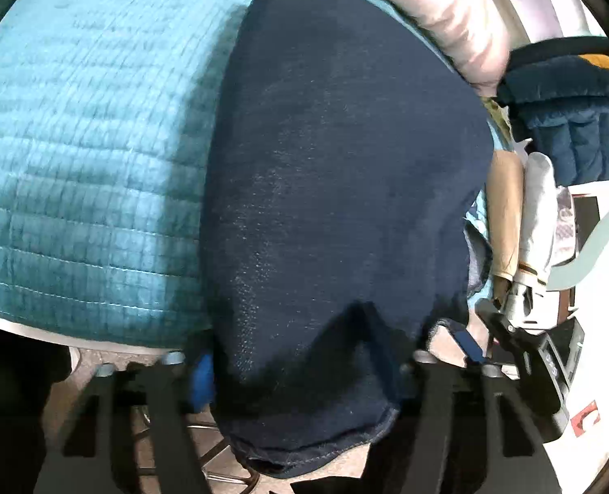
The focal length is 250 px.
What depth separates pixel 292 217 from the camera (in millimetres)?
99

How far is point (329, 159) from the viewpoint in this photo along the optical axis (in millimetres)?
105

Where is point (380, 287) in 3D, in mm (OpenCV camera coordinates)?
(40, 21, 127)

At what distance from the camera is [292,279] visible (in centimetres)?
9.9

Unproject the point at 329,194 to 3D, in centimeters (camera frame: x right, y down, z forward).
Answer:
(1.1, -2.3, 10.5)

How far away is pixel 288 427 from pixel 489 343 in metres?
0.234

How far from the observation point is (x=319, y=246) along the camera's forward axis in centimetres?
10.4

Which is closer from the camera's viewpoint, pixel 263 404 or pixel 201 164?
pixel 263 404

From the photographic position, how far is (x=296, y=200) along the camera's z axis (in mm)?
100

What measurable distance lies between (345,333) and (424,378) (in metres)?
0.051

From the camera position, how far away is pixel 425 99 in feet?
0.451

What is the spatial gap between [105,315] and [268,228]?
0.091 metres

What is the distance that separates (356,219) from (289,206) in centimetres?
3.4

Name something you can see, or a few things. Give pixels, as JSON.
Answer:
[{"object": "navy quilted jacket", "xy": [566, 119]}]

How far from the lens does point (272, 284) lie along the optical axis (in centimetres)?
9.5

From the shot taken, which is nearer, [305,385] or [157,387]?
[157,387]

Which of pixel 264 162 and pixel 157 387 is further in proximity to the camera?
pixel 264 162

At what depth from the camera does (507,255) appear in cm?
31.7
